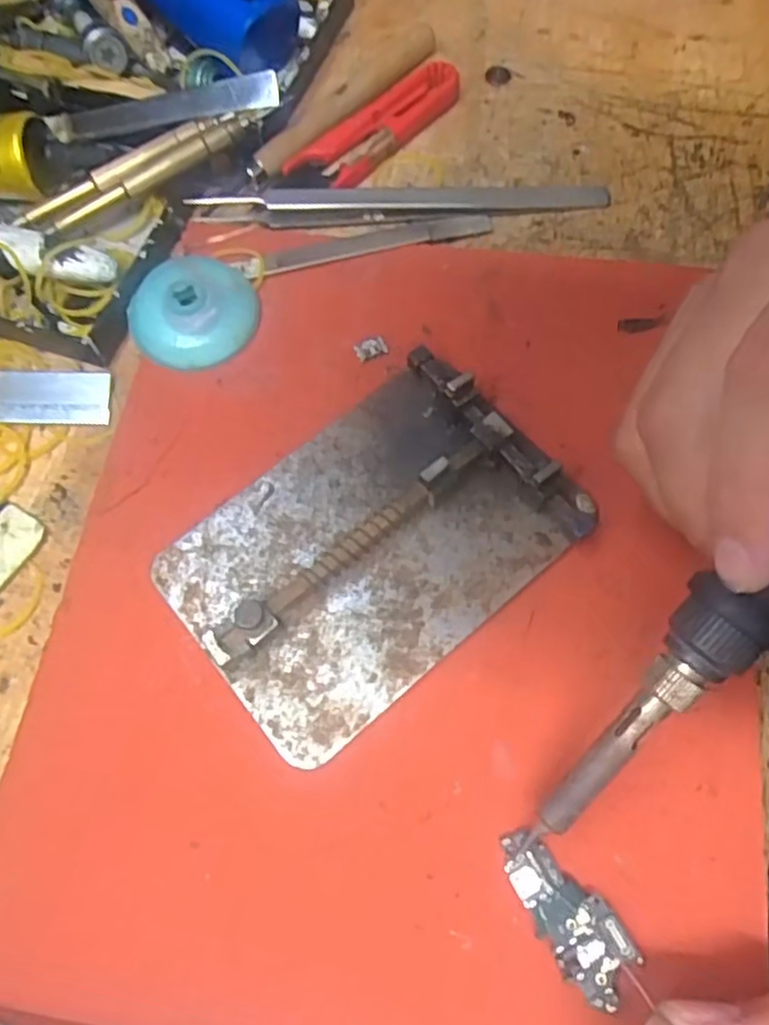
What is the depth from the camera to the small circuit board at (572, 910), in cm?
17.3
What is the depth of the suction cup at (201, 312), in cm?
24.0
